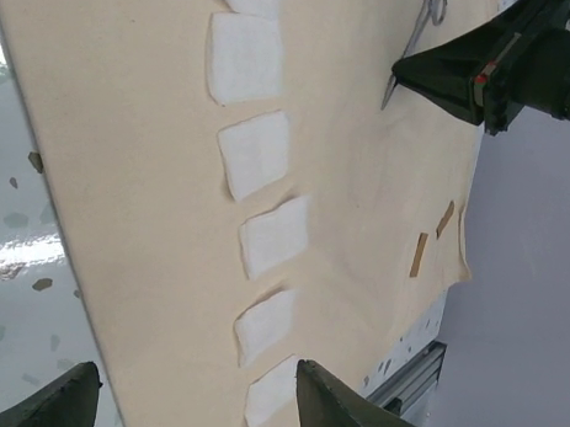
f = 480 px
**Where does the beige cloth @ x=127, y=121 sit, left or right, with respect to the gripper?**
left

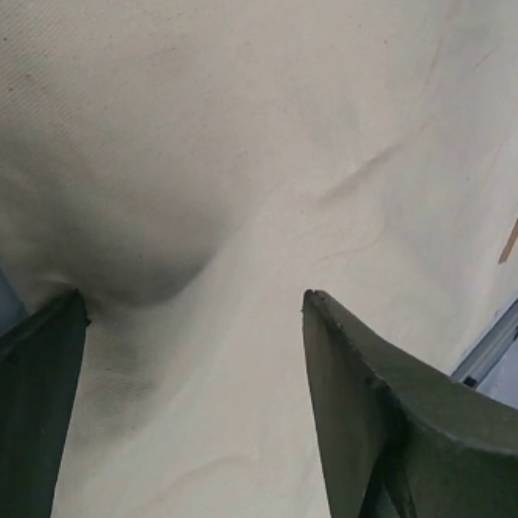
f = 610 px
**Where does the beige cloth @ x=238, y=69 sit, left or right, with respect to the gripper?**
right

